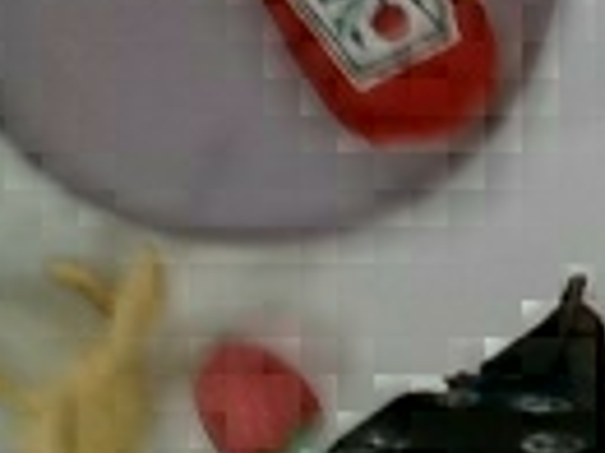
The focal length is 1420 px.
(1) So how far away from us is point (228, 168) in this picture in centimeters? Tell me briefly.
Solution: Its depth is about 56 cm.
(2) How much distance separates the camera from point (228, 71) in centimeters? Tell me briefly.
Solution: Close to 56 cm.
(3) How far off is point (11, 432) from whoever took this picture in centimeters? Tell me briefly.
Solution: About 57 cm from the camera.
